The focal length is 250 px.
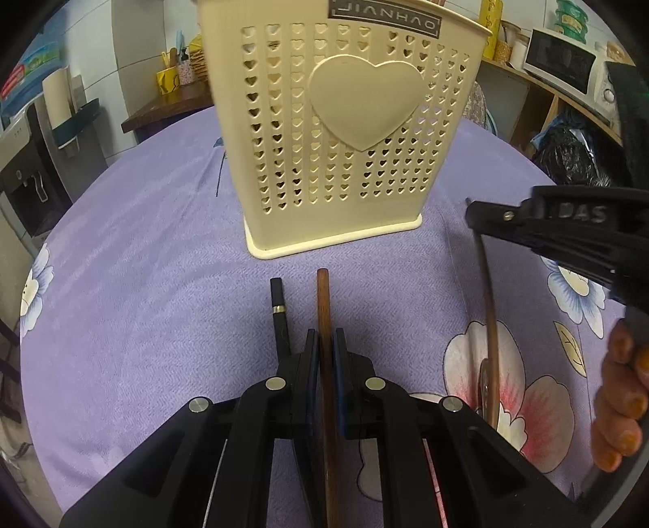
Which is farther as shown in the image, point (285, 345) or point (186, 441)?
point (285, 345)

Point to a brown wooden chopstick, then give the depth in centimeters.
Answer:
(323,300), 13.6 centimeters

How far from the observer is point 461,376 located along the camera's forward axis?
0.115 meters

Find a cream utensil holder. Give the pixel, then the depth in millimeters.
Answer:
[344,134], 106 millimeters

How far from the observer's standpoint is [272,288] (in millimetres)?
143

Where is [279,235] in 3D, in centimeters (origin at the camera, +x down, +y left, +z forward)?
(-1.8, 2.8, 15.1)

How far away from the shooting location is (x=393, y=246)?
17.1 cm

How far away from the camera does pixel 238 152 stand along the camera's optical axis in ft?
0.327

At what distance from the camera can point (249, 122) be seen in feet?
0.290

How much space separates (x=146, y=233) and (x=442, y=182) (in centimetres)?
28.2

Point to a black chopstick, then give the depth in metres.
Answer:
(278,305), 0.135 metres

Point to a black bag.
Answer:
(568, 155)

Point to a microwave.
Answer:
(563, 60)

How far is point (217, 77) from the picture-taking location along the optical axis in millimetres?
69

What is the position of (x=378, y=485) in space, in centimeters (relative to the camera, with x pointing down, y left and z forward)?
(10.4, -2.6, 8.1)

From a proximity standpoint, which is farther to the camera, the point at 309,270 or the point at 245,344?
the point at 309,270

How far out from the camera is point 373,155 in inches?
4.78

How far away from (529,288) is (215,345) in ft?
0.762

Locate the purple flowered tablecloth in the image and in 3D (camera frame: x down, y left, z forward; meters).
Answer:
(142, 264), at (-0.001, 0.138, 0.152)

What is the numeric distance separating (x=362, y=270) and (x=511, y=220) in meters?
0.098

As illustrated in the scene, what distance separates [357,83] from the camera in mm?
85

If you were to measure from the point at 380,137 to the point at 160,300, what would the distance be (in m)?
0.162
